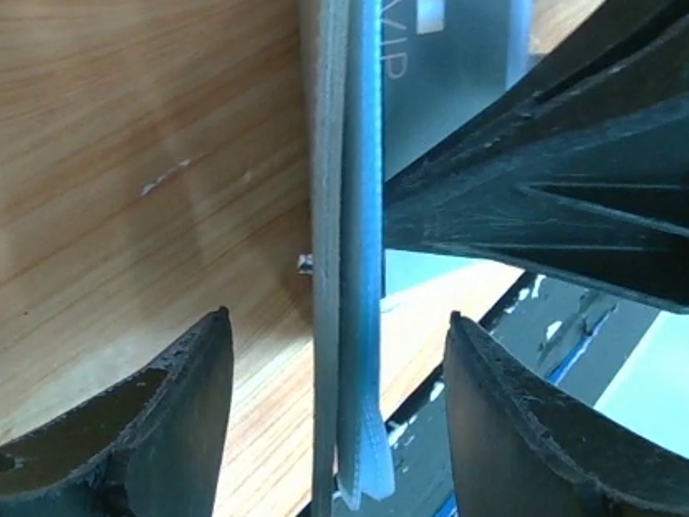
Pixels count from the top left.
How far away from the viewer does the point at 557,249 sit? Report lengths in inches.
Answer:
Roughly 6.7 in.
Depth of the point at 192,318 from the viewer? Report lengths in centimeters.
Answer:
Somewhere near 16.2 cm.
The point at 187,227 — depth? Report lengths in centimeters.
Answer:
Looks like 15.3 cm.
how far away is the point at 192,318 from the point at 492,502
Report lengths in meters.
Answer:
It comes to 0.085 m.
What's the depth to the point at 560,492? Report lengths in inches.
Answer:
Somewhere near 2.8 in.
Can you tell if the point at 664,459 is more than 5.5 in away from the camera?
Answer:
No
